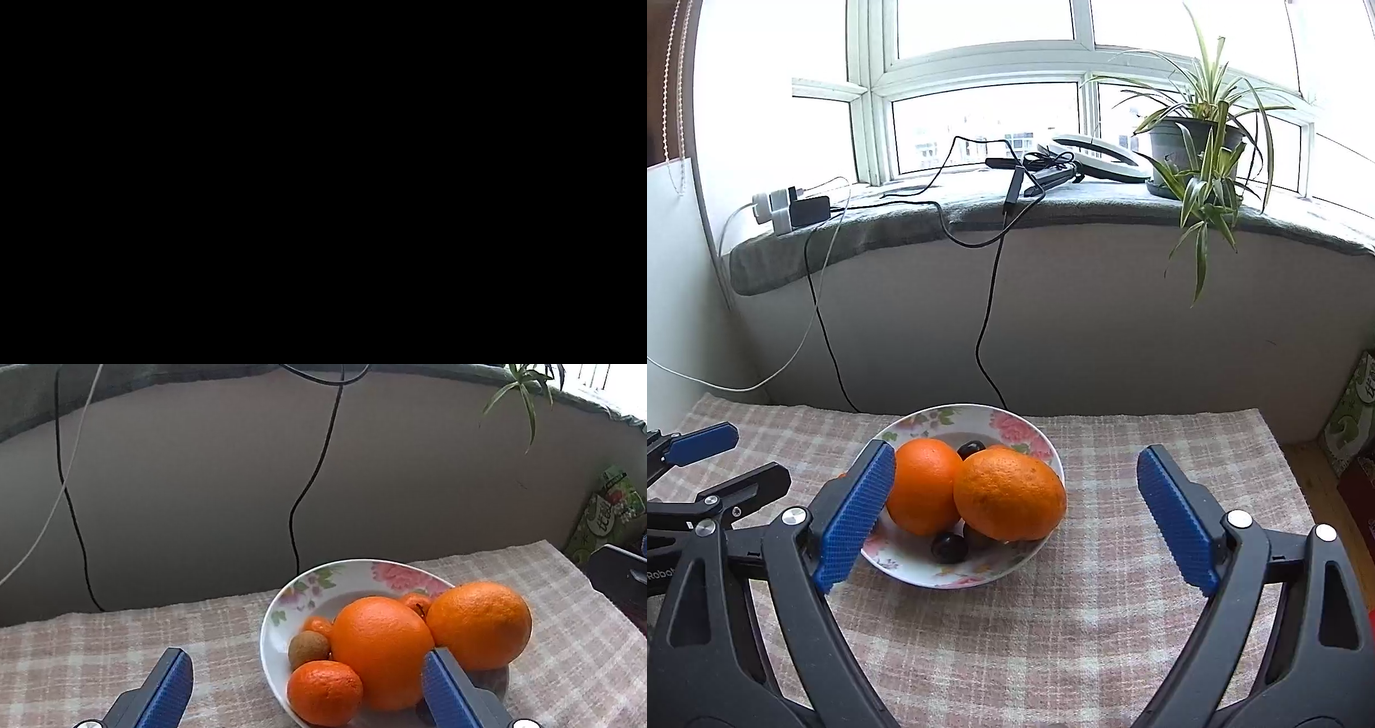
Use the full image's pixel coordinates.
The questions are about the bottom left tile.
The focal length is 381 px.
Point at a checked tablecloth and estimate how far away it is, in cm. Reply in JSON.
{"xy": [5, 698], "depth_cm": 20.0}
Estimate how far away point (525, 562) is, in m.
0.404
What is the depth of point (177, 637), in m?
0.278
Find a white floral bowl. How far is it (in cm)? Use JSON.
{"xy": [315, 584], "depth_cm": 29.9}
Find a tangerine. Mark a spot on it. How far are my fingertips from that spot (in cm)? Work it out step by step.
Where the fingertips would meet: pixel (307, 652), depth ≈ 13.1 cm
Tangerine: pixel (325, 691), depth ≈ 18.4 cm
Forward = object depth − fingertip depth = 18.4 − 13.1 = 5.3 cm
Right of the fingertips ≈ 0.9 cm
Down from the fingertips ≈ 3.6 cm
Total distance = √(forward² + right² + down²) = √(5.3² + 0.9² + 3.6²) = 6.5 cm
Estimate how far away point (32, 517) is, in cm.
32.9
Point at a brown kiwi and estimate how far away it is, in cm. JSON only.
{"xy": [308, 648], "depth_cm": 23.0}
